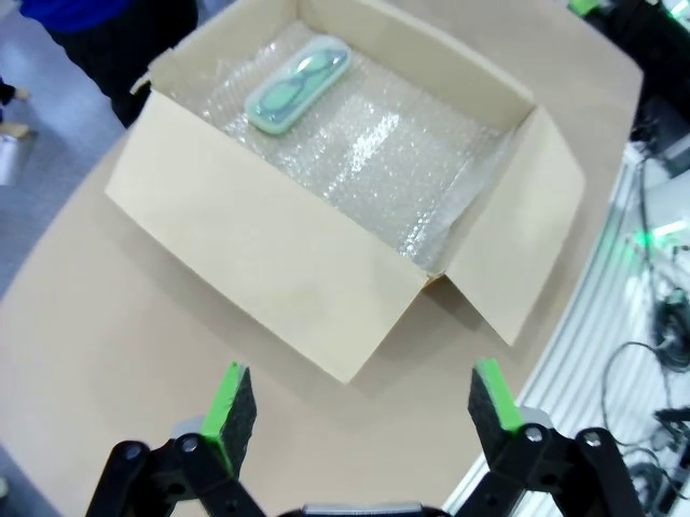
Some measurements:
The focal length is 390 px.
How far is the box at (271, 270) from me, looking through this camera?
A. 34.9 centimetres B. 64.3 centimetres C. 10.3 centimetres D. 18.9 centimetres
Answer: A
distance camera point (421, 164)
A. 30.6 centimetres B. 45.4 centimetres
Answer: B
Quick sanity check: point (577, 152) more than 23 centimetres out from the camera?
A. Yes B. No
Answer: A
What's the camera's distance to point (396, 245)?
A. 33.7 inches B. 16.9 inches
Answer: B
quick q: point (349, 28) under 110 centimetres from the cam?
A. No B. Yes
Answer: B
